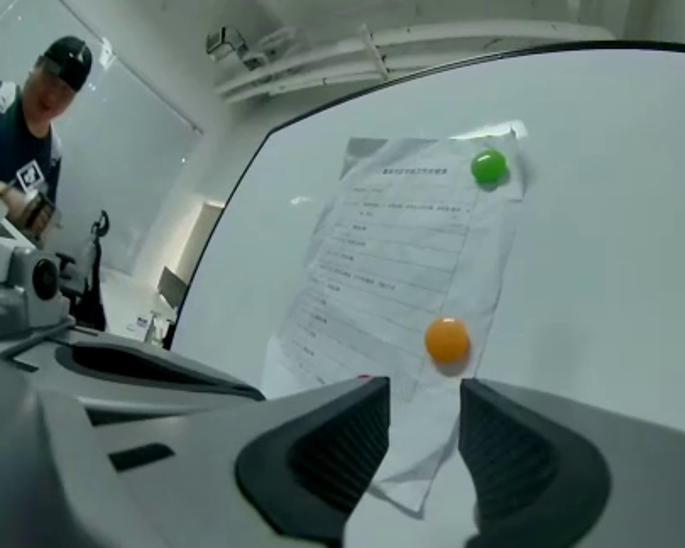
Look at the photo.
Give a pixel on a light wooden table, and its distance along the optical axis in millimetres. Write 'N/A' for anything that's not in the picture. N/A
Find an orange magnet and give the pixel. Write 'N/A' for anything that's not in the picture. 447,340
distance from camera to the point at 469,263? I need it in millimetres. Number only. 162
